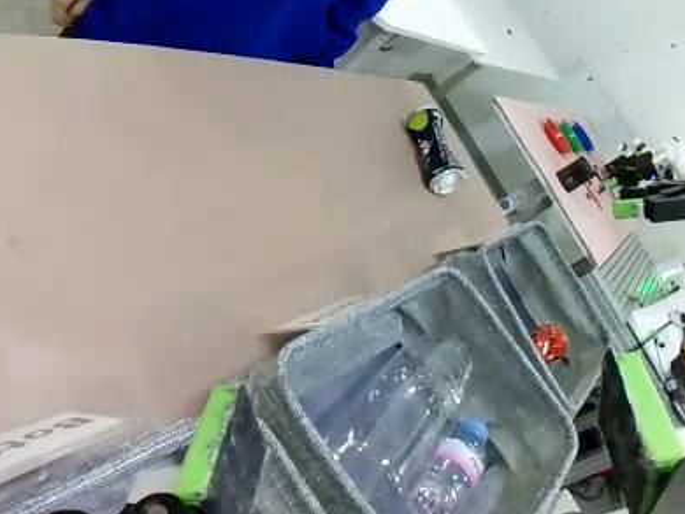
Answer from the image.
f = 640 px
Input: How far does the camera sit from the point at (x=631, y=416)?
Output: 4.4 inches
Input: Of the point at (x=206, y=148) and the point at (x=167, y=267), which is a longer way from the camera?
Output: the point at (x=206, y=148)
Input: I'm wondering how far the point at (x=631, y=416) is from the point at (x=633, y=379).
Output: 0.4 inches
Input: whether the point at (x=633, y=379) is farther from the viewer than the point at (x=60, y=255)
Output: no
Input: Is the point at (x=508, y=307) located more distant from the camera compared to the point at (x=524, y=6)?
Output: no
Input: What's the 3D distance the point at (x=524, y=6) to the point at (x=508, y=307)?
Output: 124.4 inches
